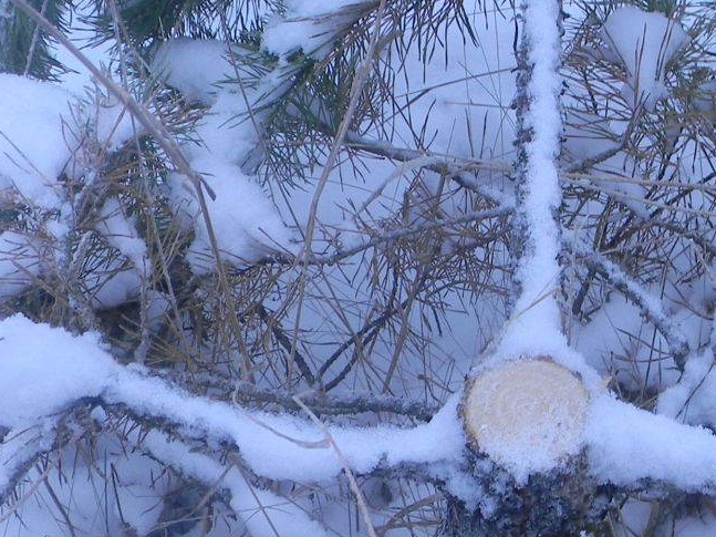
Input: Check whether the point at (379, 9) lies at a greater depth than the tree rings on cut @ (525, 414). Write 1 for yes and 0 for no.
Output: 1
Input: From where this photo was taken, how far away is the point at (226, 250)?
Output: 97.3 cm.
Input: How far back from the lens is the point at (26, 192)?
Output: 92.7 cm.
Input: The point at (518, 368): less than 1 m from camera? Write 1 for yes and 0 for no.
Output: 1
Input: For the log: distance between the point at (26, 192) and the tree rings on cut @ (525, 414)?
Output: 42.5 cm.
